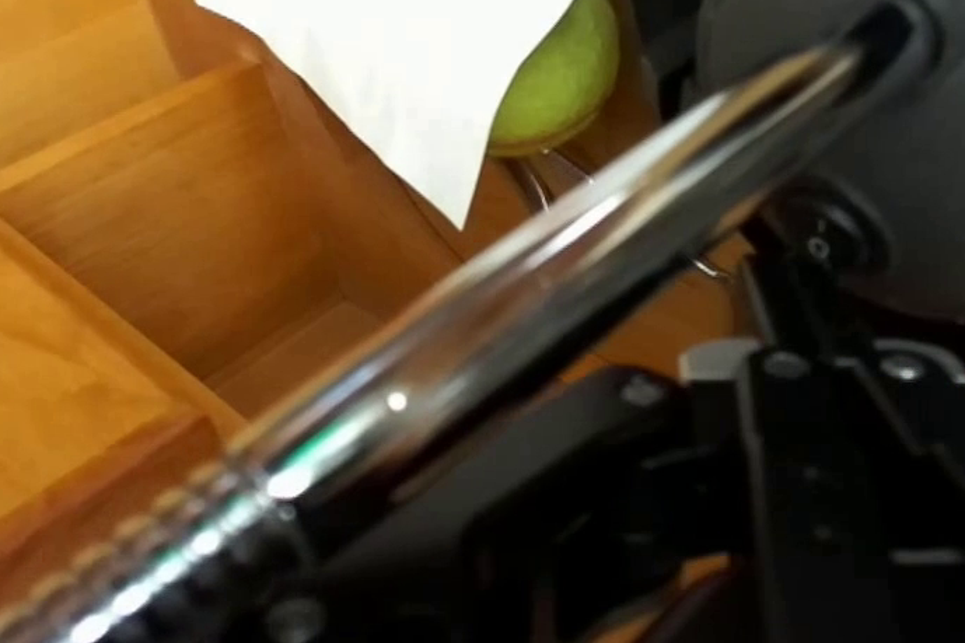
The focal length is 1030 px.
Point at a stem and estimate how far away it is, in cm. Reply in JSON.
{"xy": [556, 265], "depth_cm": 10.1}
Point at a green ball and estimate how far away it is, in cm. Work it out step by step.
Position in the image: (563, 74)
Edges: (521, 161), (609, 0)
Size in pixels = √((609 - 521)² + (161 - 0)²) = 183 px
Physical size ≈ 5.5 cm
Distance = focal length × physical size / size in pixels = 1030 × 5.5 / 183 = 31.0 cm
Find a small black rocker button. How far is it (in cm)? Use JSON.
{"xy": [831, 238], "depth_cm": 16.7}
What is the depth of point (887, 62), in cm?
13.1
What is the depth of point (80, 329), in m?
0.29
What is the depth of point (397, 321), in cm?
9.5
